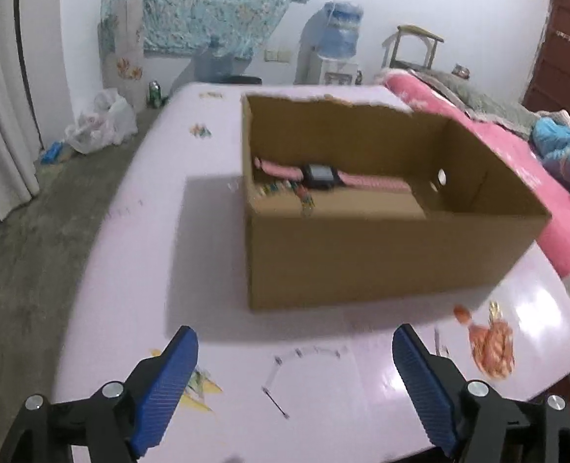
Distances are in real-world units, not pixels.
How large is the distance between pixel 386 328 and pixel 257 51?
2010mm

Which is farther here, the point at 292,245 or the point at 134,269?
the point at 134,269

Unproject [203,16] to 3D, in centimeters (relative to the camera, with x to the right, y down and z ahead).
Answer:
(-52.8, -137.9, 151.4)

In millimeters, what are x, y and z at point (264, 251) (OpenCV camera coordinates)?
(-14, 13, 200)

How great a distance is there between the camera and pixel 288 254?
0.668 ft

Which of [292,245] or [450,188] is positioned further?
[450,188]

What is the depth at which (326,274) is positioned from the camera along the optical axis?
226 millimetres

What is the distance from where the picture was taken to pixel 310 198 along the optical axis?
36.9 centimetres

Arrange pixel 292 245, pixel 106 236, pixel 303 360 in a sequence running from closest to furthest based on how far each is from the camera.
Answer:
pixel 292 245 < pixel 303 360 < pixel 106 236

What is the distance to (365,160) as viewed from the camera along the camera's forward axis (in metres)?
0.41

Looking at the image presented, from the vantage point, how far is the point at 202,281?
271 millimetres

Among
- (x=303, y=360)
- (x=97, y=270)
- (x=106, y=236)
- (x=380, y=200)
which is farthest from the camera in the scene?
(x=380, y=200)

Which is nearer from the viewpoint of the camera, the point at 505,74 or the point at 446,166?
the point at 446,166

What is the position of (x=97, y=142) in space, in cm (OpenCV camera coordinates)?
(-94.6, -46.3, 126.4)

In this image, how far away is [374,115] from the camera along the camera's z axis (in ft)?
1.19

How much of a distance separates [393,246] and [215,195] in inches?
9.06

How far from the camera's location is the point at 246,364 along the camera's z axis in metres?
0.22

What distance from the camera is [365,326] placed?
9.95 inches

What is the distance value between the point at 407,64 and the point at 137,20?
184.2cm

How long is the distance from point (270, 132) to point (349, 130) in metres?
0.10

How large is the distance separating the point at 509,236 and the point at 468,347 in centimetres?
11.5

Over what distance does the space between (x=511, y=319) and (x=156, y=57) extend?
2145 millimetres

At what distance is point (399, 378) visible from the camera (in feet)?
0.71
